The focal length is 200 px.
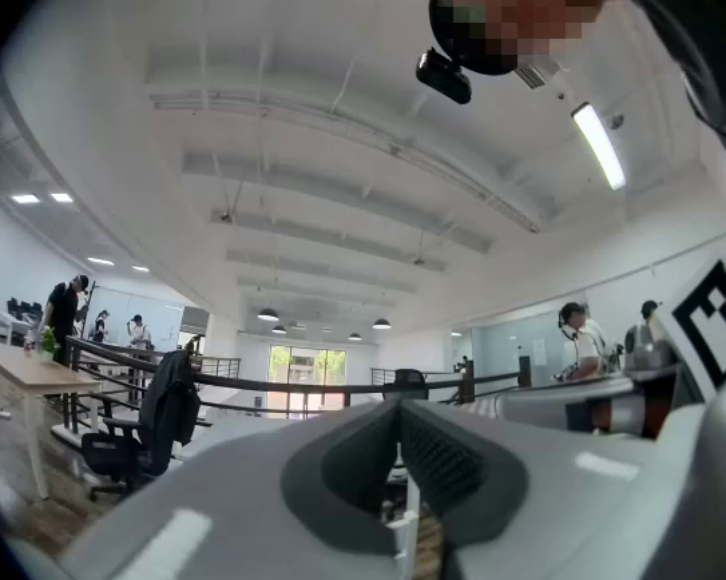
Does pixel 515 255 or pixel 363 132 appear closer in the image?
pixel 363 132

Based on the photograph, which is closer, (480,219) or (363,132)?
(363,132)

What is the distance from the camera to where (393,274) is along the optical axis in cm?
509.7

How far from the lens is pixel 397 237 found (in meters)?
3.867

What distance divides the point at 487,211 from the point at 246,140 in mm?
3543

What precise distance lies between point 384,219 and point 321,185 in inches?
47.14

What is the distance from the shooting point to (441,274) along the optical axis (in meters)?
4.865

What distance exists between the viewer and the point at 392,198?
9.595ft

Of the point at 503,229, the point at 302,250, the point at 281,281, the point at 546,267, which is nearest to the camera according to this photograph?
the point at 546,267

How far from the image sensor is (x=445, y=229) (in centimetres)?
336.3

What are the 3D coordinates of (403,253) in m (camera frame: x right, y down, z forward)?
(0.877, -0.824, 4.361)

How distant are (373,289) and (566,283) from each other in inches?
175.15

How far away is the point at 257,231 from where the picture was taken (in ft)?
12.403

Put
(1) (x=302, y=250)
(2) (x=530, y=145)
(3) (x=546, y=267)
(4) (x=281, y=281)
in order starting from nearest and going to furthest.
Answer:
(2) (x=530, y=145) → (3) (x=546, y=267) → (1) (x=302, y=250) → (4) (x=281, y=281)

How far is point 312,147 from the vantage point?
2.182 metres

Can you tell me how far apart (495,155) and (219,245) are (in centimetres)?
531.8

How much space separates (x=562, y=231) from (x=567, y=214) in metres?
0.301

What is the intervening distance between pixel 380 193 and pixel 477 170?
55.19 inches

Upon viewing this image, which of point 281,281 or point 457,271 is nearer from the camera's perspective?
point 457,271

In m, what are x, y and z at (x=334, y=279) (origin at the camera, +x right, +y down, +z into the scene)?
(-0.740, -0.265, 5.314)

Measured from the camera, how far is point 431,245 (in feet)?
12.603

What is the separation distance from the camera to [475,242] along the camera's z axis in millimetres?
3552

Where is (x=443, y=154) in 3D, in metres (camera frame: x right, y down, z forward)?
(0.813, -1.478, 1.833)
